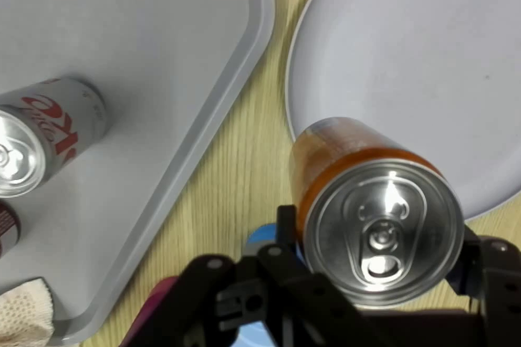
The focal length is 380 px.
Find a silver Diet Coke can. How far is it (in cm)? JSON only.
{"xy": [22, 132], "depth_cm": 21.2}
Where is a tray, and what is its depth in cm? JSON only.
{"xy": [167, 54], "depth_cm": 30.0}
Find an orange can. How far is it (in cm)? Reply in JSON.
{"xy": [382, 224], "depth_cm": 13.7}
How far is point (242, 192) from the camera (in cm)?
35.5
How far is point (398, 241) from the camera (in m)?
0.14
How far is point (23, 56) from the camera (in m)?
0.29
